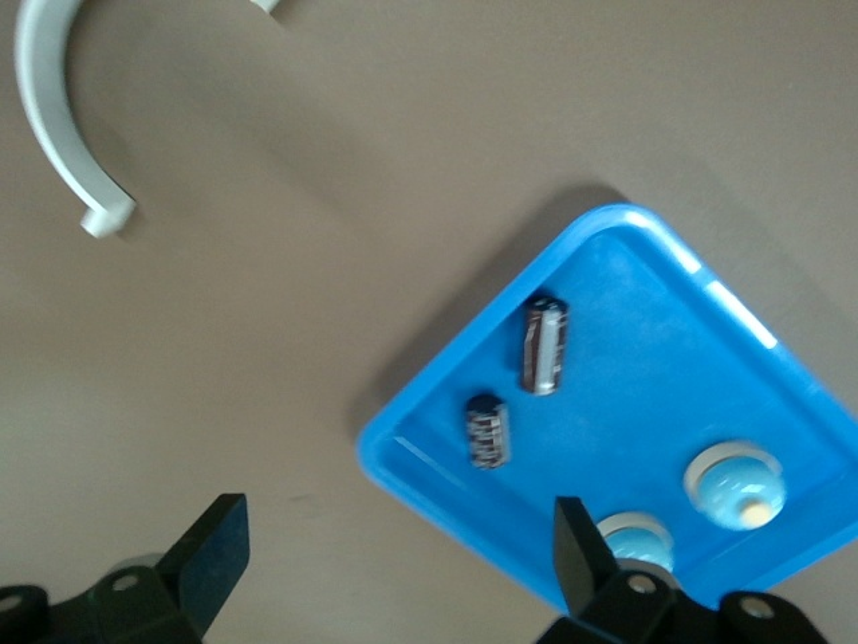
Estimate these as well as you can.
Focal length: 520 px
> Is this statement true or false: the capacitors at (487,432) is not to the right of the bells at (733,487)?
true
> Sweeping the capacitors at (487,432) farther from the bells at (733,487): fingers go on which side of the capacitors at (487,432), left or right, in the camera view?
right
